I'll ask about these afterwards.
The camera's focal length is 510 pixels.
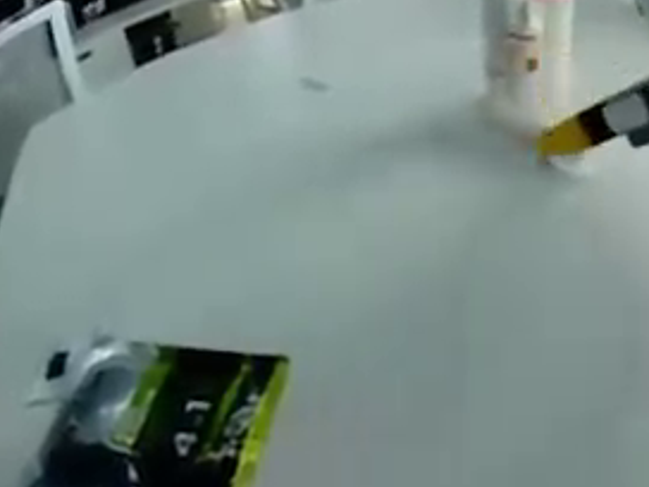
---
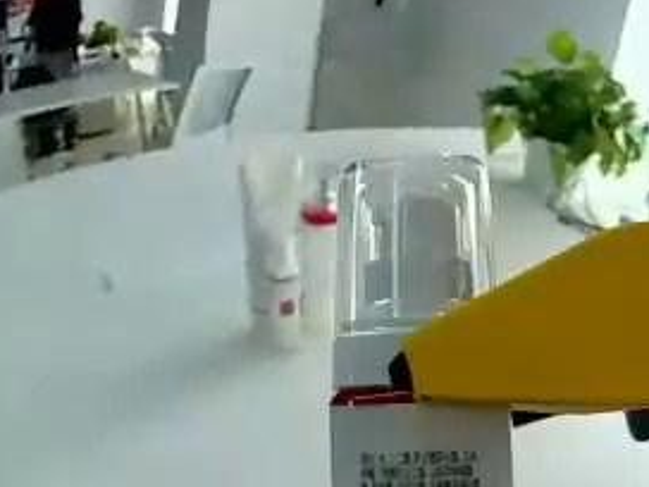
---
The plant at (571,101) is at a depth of 95cm.
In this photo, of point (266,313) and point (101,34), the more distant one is point (101,34).
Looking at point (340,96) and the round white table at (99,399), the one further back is point (340,96).
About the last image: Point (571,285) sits 6cm from the camera.
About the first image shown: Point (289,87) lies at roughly 64cm from the camera.
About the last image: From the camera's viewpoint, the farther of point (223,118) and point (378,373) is point (223,118).
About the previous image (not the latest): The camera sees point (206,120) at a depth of 61cm.
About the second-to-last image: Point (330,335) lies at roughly 29cm from the camera.
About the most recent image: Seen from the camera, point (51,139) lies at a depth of 385cm.
